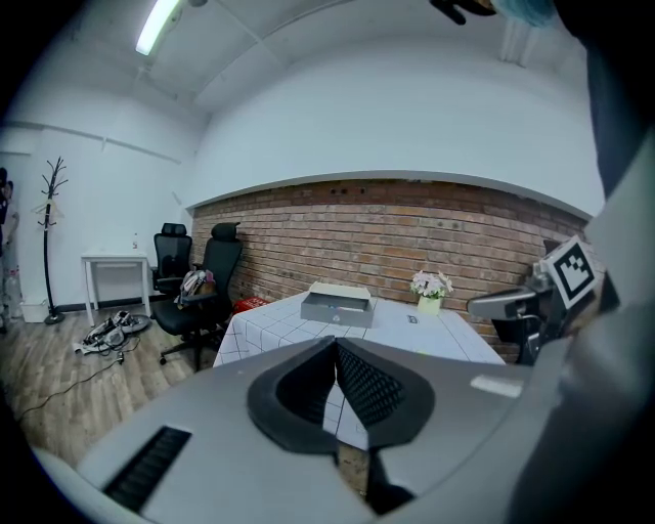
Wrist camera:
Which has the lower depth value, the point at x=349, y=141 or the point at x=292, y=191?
The point at x=349, y=141.
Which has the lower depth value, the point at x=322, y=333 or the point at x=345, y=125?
The point at x=322, y=333.
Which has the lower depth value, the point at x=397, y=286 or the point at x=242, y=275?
The point at x=397, y=286.
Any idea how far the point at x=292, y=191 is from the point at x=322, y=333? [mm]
1022 mm.
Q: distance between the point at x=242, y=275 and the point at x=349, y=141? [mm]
1365 mm.
